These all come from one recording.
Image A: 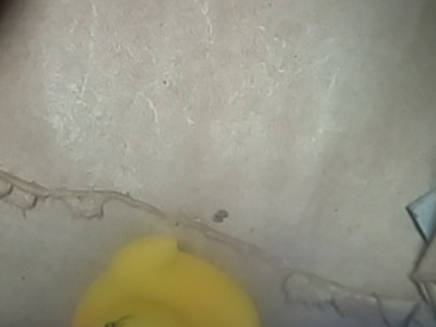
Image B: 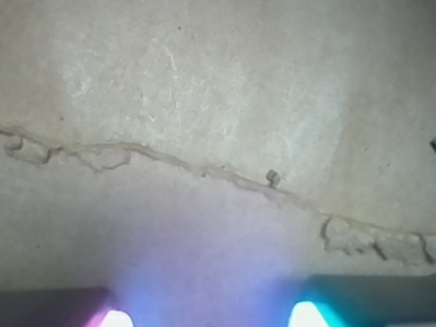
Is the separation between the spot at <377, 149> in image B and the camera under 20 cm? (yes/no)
Yes
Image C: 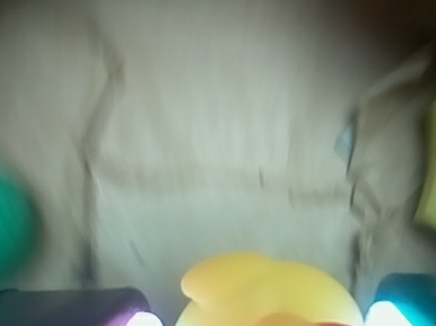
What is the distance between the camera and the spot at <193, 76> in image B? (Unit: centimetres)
Approximately 6.1 cm.
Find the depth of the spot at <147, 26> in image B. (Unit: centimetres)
Maybe 6.2 cm.
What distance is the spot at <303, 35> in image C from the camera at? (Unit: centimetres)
Depth: 15.5 cm.
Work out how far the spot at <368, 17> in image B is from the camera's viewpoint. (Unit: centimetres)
That's 6.8 cm.
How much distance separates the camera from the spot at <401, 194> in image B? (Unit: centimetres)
6.4 cm, roughly.
